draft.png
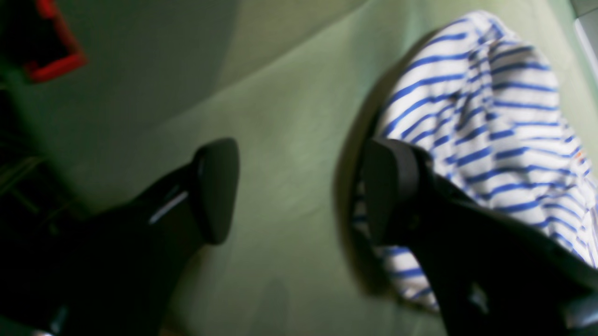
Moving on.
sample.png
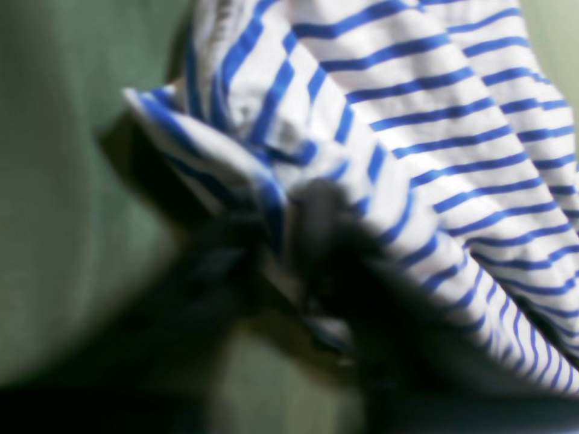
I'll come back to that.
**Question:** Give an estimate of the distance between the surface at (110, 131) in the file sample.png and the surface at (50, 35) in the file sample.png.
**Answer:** approx. 1.4 inches

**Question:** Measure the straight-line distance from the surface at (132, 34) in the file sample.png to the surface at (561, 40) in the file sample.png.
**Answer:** approx. 13.9 inches

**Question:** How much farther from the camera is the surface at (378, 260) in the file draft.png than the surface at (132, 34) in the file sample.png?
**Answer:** 3.5 inches

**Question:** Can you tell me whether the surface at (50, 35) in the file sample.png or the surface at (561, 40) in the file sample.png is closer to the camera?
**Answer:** the surface at (50, 35) in the file sample.png

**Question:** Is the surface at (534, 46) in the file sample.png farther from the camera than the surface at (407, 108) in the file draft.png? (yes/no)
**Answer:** yes

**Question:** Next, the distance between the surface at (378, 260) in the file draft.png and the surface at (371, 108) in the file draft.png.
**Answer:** approx. 5.2 inches

